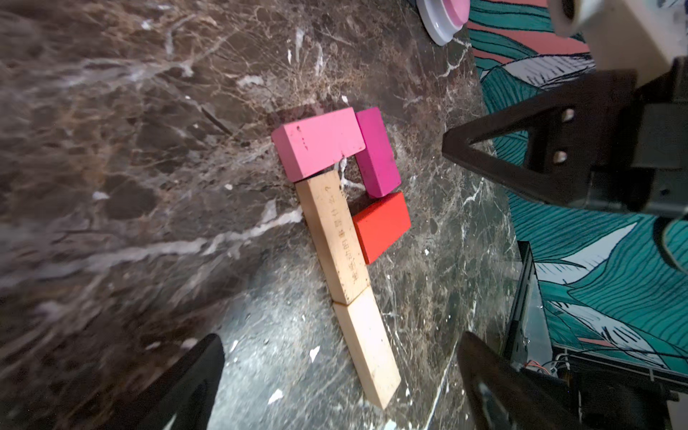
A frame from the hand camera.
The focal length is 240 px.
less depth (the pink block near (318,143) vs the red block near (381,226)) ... the pink block
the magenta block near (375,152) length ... 2.4 inches
